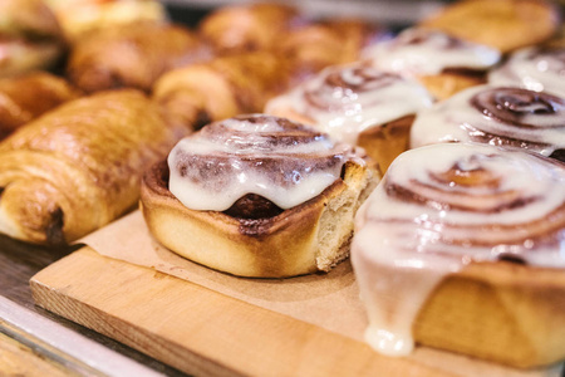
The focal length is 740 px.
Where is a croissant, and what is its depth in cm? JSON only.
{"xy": [131, 55], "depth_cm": 59.0}
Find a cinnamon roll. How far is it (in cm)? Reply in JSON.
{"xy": [256, 197], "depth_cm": 33.9}
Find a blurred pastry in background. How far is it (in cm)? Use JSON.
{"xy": [357, 108], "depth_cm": 40.7}
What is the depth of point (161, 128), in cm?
45.8
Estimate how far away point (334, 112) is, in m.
0.409
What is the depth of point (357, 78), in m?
0.429
